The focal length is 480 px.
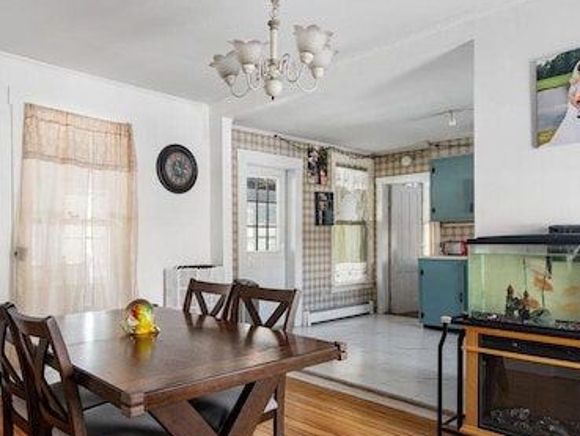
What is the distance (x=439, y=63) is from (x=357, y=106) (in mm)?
1169

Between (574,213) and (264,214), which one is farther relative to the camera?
(264,214)

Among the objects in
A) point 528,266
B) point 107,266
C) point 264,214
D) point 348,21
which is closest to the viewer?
point 528,266

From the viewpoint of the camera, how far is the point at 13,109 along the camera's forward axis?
3.29 m

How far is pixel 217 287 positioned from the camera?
2573mm

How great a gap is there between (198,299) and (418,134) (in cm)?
409

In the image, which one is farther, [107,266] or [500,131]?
[107,266]

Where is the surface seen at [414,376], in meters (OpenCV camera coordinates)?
(0.92, 1.22, 3.73)

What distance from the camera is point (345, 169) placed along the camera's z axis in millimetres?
6682

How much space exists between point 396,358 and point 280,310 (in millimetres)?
2424

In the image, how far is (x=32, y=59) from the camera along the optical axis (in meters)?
3.37

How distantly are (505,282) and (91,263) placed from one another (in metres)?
2.87

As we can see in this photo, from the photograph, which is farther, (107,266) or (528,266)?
(107,266)

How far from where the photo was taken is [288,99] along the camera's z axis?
13.9 ft

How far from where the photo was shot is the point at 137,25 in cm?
299

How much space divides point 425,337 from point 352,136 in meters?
2.45

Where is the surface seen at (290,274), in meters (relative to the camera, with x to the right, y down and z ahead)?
(-0.02, 0.70, 5.83)

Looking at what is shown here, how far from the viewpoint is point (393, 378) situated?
3.67 metres

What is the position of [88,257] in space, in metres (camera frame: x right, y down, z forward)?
(-1.62, 0.31, 3.63)

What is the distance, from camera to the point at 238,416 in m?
1.59

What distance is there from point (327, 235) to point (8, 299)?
4.08 m

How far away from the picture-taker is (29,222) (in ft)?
10.7

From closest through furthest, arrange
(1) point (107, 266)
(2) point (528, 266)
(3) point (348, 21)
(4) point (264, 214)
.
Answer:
(2) point (528, 266) → (3) point (348, 21) → (1) point (107, 266) → (4) point (264, 214)
